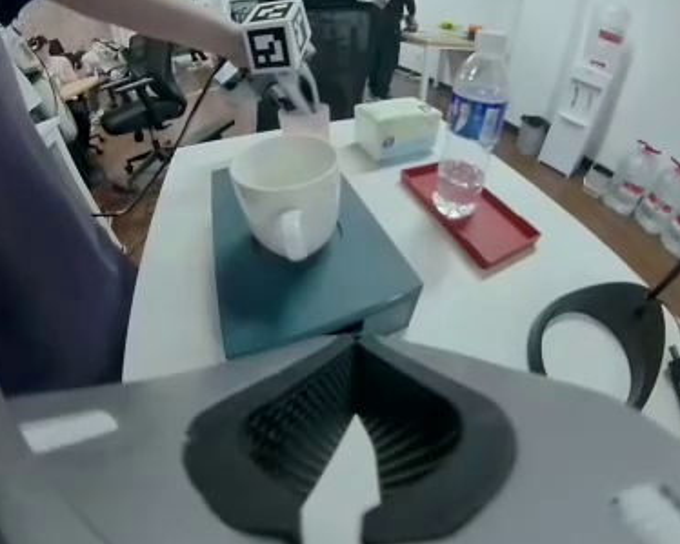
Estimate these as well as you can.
relative depth the spot at pixel (144, 222) wrt the spot at pixel (486, 157) (centimetres)	123.6
measured depth of the white mug at (284, 190) (centimetres)	16.1
which nearer the spot at pixel (499, 113) or the spot at pixel (571, 159)	spot at pixel (499, 113)
the spot at pixel (411, 408) depth (from camera) (centimetres)	8.9
